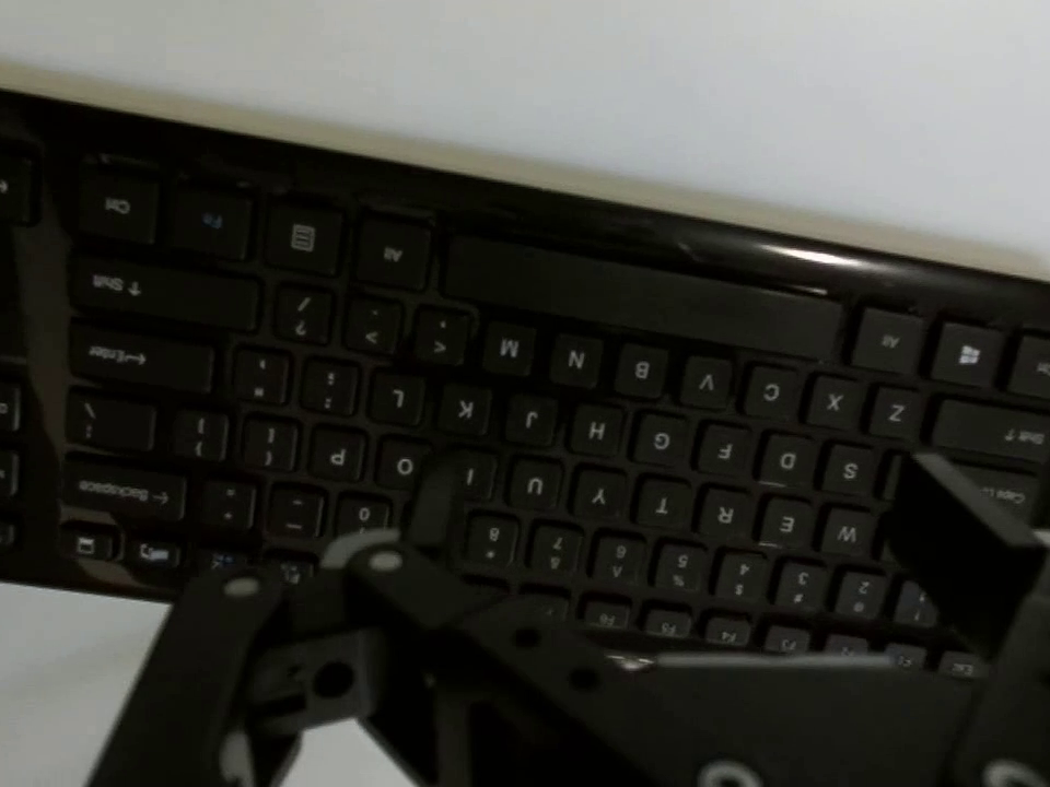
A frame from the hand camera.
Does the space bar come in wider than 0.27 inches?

yes

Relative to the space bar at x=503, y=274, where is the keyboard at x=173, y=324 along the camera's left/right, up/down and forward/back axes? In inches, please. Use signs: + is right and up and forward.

[-3.5, -0.5, +0.0]

